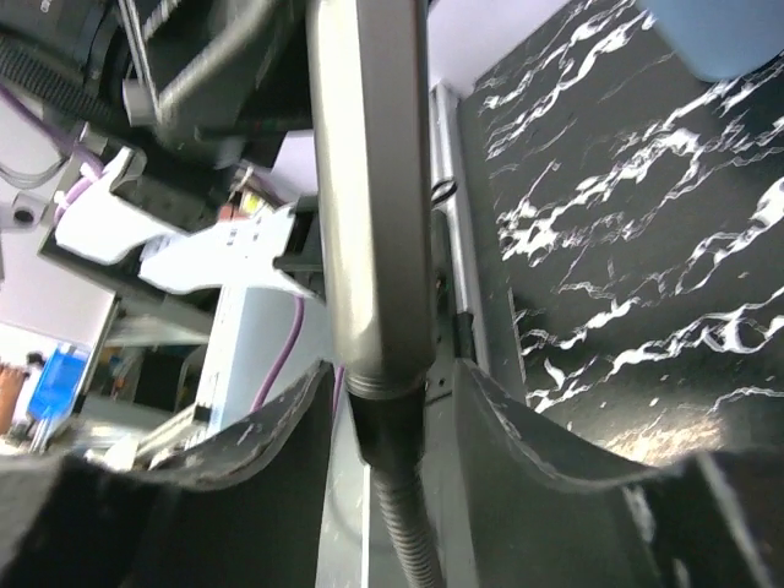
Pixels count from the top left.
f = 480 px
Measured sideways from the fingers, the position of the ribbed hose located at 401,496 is 3 mm to the right.
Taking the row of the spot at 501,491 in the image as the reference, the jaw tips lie above it.
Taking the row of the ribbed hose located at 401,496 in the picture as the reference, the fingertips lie above it.
